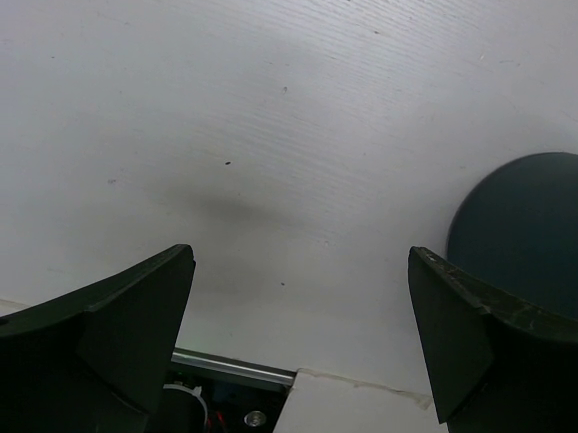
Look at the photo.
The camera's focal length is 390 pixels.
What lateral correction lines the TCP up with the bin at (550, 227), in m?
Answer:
Laterally, the bin at (550, 227) lies away from the gripper tips by 0.147 metres to the right.
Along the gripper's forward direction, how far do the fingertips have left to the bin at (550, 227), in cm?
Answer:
Moving straight along its axis, the tool tip reaches the level of the bin at (550, 227) after 5.8 centimetres.
